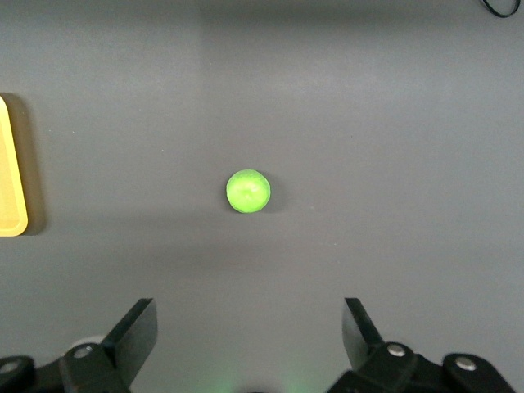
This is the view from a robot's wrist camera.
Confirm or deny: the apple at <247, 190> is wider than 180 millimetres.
nope

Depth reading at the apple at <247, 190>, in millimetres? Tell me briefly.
About 510 millimetres from the camera.

